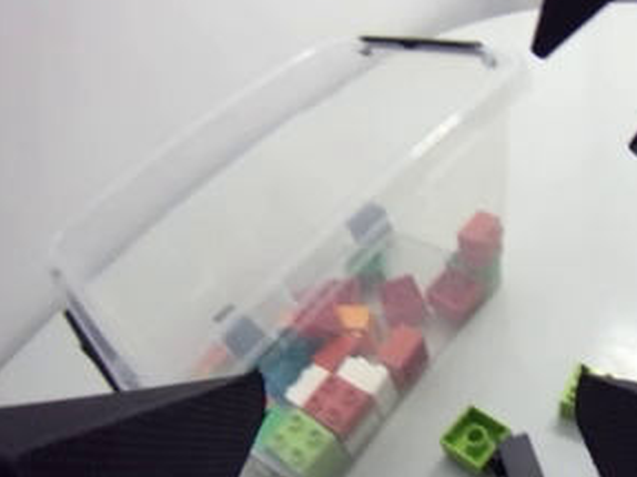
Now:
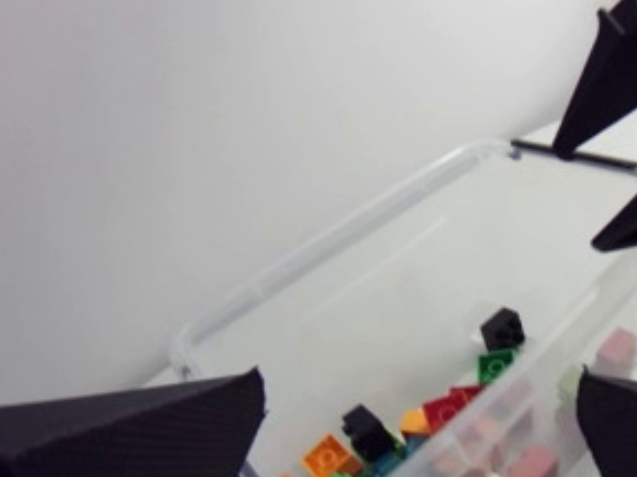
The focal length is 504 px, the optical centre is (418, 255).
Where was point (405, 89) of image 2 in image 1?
[275, 11]
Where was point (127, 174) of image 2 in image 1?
[9, 116]
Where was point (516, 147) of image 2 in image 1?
[366, 43]
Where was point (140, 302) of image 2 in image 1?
[30, 244]
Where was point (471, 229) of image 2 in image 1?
[329, 127]
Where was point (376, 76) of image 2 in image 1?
[245, 0]
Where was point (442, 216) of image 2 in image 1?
[298, 114]
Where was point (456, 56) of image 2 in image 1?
out of view
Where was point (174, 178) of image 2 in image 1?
[52, 115]
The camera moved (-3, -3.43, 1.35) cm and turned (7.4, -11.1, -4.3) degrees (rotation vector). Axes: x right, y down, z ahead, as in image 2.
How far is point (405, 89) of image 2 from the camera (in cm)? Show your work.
In image 1: (275, 11)
Lens distortion: too large to triangulate
Estimated depth ≈ 67.1 cm
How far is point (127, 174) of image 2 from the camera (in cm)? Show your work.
In image 1: (9, 116)
Lens distortion: too large to triangulate
Estimated depth ≈ 47.2 cm
